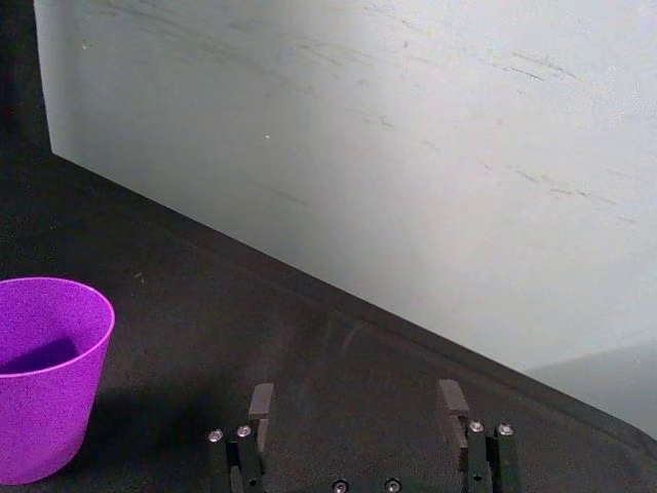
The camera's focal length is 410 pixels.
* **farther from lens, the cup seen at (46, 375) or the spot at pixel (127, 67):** The spot at pixel (127, 67)
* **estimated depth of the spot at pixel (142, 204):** 448 mm
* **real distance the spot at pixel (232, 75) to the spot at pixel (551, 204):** 563 mm
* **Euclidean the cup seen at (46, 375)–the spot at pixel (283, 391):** 175 mm
